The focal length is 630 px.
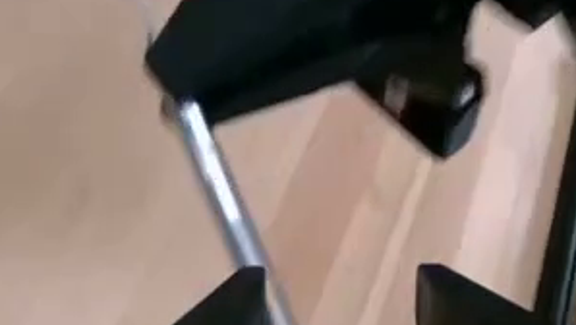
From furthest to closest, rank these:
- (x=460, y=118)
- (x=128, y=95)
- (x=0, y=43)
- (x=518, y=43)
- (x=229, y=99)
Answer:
(x=518, y=43), (x=128, y=95), (x=0, y=43), (x=460, y=118), (x=229, y=99)

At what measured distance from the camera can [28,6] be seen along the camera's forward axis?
26.8 centimetres

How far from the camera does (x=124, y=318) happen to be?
0.878ft

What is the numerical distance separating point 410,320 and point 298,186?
11.5 centimetres

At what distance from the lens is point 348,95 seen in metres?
0.388

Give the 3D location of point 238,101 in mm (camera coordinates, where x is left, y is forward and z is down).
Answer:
(12, 149, -14)

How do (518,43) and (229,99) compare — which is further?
(518,43)

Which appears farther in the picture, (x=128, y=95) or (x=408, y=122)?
(x=128, y=95)

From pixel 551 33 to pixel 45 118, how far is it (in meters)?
0.476

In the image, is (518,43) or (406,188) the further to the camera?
(518,43)

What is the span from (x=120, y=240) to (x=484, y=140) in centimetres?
30.1

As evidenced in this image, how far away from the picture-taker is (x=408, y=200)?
40.5 centimetres

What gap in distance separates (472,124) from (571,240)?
327 mm

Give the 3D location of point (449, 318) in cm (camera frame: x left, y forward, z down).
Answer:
(-2.2, 8.7, 2.2)

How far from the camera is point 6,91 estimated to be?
0.837 ft

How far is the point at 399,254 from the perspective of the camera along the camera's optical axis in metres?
0.389

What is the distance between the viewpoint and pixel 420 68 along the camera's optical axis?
0.181m

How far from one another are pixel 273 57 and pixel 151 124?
0.525ft

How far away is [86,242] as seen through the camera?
263mm

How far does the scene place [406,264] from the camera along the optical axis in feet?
1.288

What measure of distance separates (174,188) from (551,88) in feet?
1.301

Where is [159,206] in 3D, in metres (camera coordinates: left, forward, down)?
(0.059, 0.289, 0.020)

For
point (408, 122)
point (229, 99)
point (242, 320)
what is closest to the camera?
point (242, 320)
